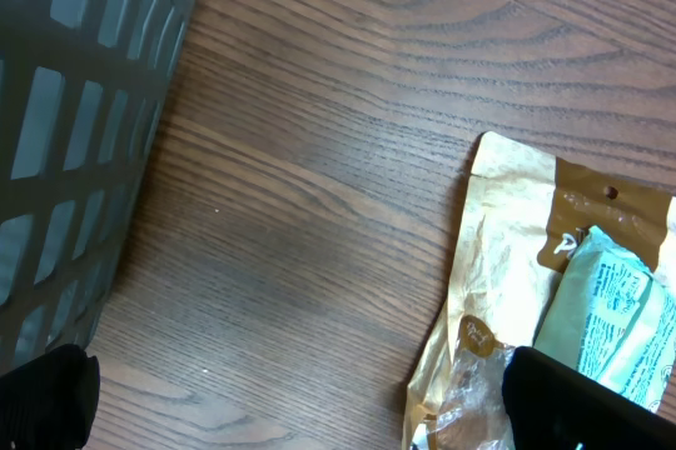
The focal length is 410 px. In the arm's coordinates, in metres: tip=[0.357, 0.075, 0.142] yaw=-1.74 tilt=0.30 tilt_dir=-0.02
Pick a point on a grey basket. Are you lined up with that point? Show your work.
Grey basket: at (39, 161)
Spot straight below the gripper: (296, 241)
Error right in the picture ≈ -0.073 m
Error up in the picture ≈ 0.048 m
Picture right, in the arm's axes = (cos(yaw), sin(yaw)) = (cos(-1.74), sin(-1.74)) = (-0.168, -0.986)
Picture up, in the arm's axes = (-sin(yaw), cos(yaw)) = (0.986, -0.168)
Move = error right × picture right + error up × picture up = -0.073 × (-0.168, -0.986) + 0.048 × (0.986, -0.168) = (0.060, 0.064) m
Target = tip + move = (0.357, 0.075) + (0.060, 0.064) = (0.417, 0.139) m
Length of the move = √(0.060² + 0.064²) = 0.088 m
Lined up (within 0.02 m)? 0.088 ≥ 0.02, so no
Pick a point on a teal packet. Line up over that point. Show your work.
Teal packet: at (612, 325)
Spot straight below the gripper: (296, 241)
Error right in the picture ≈ 0.154 m
Error up in the picture ≈ -0.028 m
Picture right, in the arm's axes = (cos(yaw), sin(yaw)) = (cos(-1.74), sin(-1.74)) = (-0.168, -0.986)
Picture up, in the arm's axes = (-sin(yaw), cos(yaw)) = (0.986, -0.168)
Move = error right × picture right + error up × picture up = 0.154 × (-0.168, -0.986) + (-0.028) × (0.986, -0.168) = (-0.053, -0.147) m
Target = tip + move = (0.357, 0.075) + (-0.053, -0.147) = (0.304, -0.072) m
Length of the move = √((-0.053)² + (-0.147)²) = 0.156 m
Lined up already (within 0.02 m)? 0.156 ≥ 0.02, so no
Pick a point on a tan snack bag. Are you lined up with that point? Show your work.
Tan snack bag: at (540, 198)
Spot straight below the gripper: (296, 241)
Error right in the picture ≈ 0.130 m
Error up in the picture ≈ 0.029 m
Picture right, in the arm's axes = (cos(yaw), sin(yaw)) = (cos(-1.74), sin(-1.74)) = (-0.168, -0.986)
Picture up, in the arm's axes = (-sin(yaw), cos(yaw)) = (0.986, -0.168)
Move = error right × picture right + error up × picture up = 0.130 × (-0.168, -0.986) + 0.029 × (0.986, -0.168) = (0.007, -0.133) m
Target = tip + move = (0.357, 0.075) + (0.007, -0.133) = (0.364, -0.058) m
Length of the move = √(0.007² + (-0.133)²) = 0.133 m
Lined up (within 0.02 m)? 0.133 ≥ 0.02, so no
